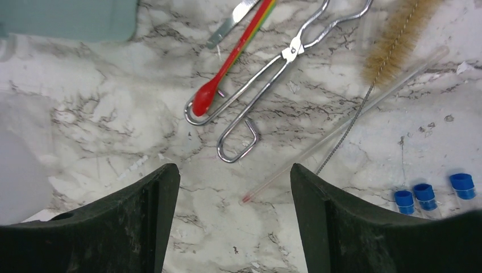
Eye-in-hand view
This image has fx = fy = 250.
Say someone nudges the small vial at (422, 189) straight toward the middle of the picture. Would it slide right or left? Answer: left
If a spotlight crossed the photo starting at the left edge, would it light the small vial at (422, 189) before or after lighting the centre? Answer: after
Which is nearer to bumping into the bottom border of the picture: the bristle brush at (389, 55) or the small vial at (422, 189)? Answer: the small vial
